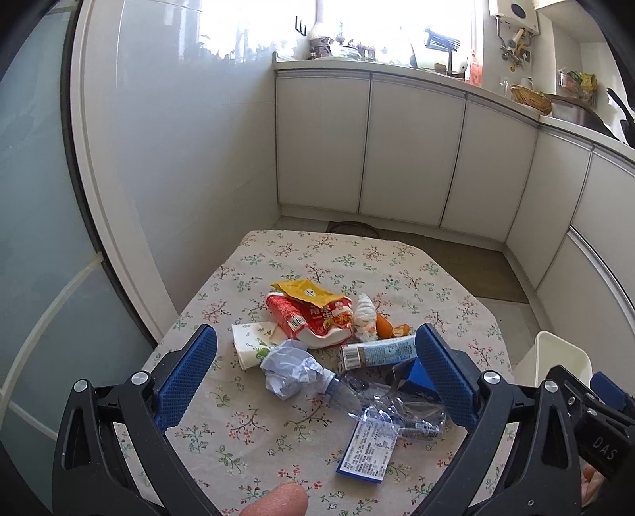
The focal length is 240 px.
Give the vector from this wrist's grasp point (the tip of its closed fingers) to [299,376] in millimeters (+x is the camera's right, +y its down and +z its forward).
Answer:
(-20, 97, 123)

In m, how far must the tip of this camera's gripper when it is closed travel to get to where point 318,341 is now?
0.21

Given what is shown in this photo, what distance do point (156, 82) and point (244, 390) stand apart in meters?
0.60

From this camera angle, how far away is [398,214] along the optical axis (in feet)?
3.51

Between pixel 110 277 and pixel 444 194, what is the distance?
115.2 centimetres

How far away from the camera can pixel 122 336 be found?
284 mm

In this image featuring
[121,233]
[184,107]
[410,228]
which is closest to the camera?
[121,233]

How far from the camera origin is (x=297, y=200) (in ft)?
3.77

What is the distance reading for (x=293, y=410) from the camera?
276 mm

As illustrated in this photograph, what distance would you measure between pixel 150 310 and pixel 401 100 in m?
1.03

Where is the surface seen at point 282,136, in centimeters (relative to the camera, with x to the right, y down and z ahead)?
(-15.2, -54.0, 96.8)

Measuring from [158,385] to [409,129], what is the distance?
1.05m

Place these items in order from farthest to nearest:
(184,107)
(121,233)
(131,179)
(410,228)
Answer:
(410,228)
(184,107)
(131,179)
(121,233)

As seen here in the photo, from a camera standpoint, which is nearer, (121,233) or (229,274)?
(121,233)

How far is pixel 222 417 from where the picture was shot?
10.06 inches

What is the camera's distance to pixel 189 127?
480mm

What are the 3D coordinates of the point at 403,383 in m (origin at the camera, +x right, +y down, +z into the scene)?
(0.110, 0.157, 0.269)

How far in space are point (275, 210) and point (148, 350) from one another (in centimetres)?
91.7

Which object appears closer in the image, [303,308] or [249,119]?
[303,308]

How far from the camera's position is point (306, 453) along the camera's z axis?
0.23m

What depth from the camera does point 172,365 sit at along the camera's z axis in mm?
75

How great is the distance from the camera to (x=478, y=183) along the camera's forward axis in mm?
876

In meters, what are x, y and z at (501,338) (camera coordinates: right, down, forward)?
(0.355, 0.153, 0.356)

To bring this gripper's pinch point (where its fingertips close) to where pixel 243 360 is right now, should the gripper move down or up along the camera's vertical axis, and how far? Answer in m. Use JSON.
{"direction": "down", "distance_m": 0.096}

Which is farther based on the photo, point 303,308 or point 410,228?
point 410,228

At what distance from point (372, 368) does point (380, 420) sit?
3.16 inches

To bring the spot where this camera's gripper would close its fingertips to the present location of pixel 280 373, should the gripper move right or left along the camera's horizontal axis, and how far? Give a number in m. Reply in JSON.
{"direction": "left", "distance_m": 0.045}
